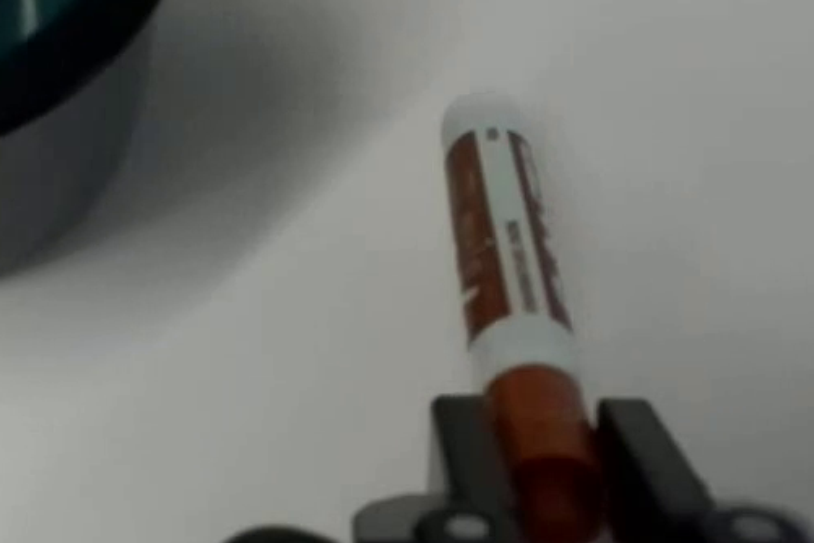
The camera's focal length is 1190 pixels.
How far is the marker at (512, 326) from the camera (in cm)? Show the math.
Actual size ≈ 1.6 cm
Opposite edges: (467, 336), (569, 315)
Size in the image = √((569 − 467)² + (336 − 315)²) = 104 px
Depth = focal length × actual size / size in the image = 1190 × 1.6 / 104 = 18.3 cm
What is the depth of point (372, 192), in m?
0.264
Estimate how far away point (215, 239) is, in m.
0.254
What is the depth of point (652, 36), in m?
0.288
